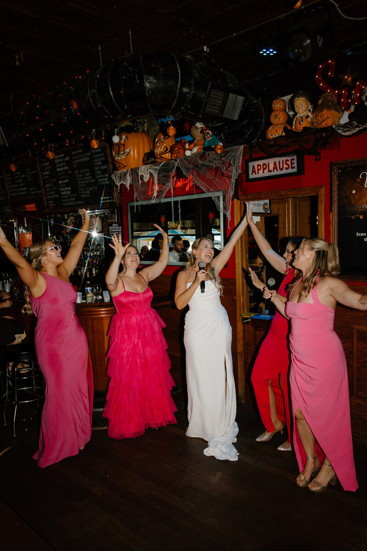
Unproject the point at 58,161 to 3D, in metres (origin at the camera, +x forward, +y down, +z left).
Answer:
(7.23, -2.10, 2.31)

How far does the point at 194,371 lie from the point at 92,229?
4.06 meters

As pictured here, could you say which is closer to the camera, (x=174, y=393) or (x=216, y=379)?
(x=216, y=379)

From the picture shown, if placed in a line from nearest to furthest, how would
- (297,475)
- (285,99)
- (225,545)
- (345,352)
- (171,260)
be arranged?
(225,545), (297,475), (345,352), (285,99), (171,260)

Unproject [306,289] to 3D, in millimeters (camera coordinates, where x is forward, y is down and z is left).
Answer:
(3045, 109, -954)

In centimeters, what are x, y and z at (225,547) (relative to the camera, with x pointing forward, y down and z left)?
(257, 178, -28)

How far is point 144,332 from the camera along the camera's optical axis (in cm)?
416

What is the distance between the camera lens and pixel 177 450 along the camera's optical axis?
12.6 ft

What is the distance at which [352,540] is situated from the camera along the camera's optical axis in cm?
259

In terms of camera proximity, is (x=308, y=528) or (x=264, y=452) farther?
(x=264, y=452)

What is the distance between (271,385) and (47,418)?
220cm

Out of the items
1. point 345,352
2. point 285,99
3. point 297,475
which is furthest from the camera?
point 285,99

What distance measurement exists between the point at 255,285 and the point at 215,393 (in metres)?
1.14

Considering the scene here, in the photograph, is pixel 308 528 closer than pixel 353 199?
Yes

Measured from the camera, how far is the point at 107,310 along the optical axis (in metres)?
4.97

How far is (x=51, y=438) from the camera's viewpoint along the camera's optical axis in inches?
145

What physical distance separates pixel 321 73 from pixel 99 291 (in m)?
3.71

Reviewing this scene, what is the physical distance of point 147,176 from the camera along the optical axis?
5.65 meters

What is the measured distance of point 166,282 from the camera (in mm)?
5895

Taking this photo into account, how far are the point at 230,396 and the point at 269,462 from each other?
67 centimetres

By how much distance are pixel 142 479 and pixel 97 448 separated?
30.2 inches

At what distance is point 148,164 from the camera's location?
5609 millimetres

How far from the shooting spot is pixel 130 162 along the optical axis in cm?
580
